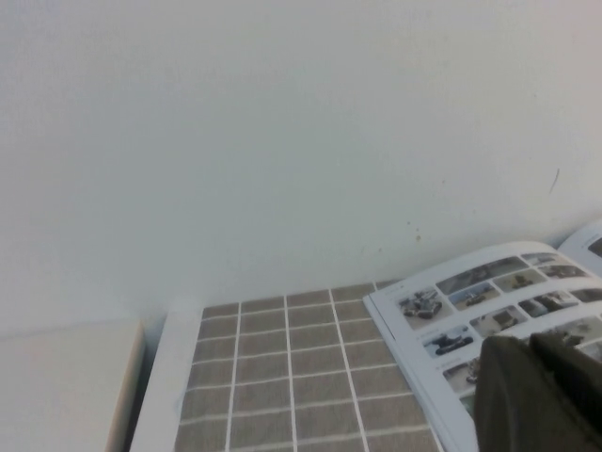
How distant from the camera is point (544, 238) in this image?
659 mm

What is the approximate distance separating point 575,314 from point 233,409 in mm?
303

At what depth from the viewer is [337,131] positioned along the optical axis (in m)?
0.572

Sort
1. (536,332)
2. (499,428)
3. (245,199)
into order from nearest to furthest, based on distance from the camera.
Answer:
1. (499,428)
2. (536,332)
3. (245,199)

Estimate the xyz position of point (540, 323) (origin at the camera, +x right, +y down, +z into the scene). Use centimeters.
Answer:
(20.9, 7.8, 49.4)

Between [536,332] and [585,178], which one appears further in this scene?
[585,178]

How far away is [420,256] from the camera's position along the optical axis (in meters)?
0.656

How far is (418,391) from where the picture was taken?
46.8 centimetres

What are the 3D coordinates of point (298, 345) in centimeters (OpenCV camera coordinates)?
(0.1, 11.1, 56.2)

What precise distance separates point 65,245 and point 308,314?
270 millimetres

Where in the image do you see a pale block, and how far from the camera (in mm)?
(56, 386), 557 mm

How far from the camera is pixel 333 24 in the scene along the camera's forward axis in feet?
1.710

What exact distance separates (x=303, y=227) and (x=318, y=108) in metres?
0.133

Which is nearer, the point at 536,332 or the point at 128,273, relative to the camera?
the point at 536,332

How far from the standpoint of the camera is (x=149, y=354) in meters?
0.652

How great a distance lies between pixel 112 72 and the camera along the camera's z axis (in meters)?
0.525

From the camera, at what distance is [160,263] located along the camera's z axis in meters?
0.629

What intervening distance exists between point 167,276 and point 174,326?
0.056 m
